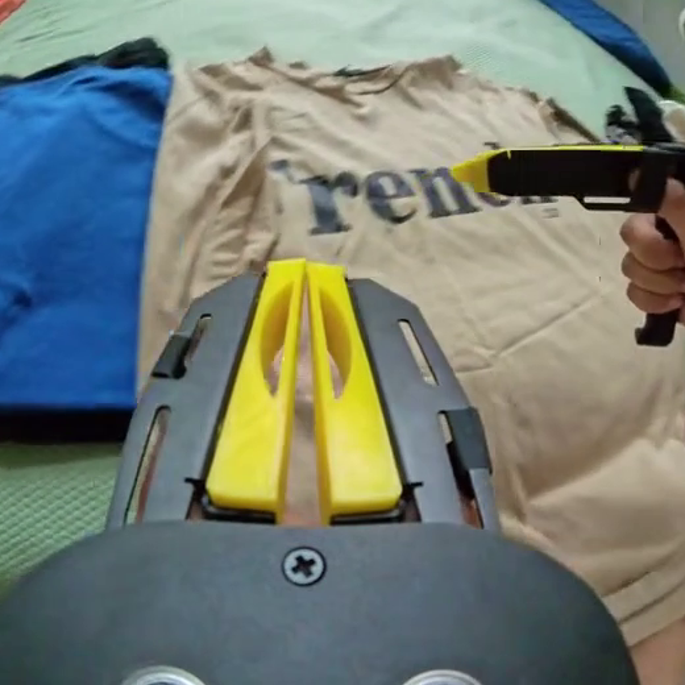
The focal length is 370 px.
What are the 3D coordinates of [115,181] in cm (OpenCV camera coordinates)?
(-19.4, -13.2, 25.6)

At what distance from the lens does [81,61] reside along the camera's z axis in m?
0.275

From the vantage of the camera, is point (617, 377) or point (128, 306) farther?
point (617, 377)

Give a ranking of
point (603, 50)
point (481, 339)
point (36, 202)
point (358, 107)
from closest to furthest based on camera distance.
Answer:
point (36, 202)
point (481, 339)
point (358, 107)
point (603, 50)

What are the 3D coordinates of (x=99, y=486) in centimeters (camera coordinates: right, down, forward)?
(-17.8, 11.5, 23.2)

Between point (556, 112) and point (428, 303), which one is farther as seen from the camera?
point (556, 112)

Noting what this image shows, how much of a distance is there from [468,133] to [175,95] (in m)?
0.370

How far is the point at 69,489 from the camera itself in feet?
0.733

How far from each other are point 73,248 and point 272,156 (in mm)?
219

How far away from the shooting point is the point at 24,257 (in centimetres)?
21.5

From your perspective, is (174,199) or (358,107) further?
(358,107)

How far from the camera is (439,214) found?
0.375 m

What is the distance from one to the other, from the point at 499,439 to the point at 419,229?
21.5cm

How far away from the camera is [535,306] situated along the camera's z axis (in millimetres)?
353

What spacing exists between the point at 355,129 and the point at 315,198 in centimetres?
12.8

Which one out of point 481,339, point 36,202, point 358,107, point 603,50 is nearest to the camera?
point 36,202

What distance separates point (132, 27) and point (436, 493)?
762 millimetres

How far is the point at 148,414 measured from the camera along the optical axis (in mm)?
74

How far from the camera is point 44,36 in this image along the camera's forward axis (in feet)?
1.237

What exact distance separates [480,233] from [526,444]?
0.721ft

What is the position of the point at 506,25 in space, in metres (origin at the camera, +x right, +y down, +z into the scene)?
(0.452, -0.791, 0.675)

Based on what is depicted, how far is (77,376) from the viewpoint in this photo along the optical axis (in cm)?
22.3

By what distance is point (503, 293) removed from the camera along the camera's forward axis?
353 mm
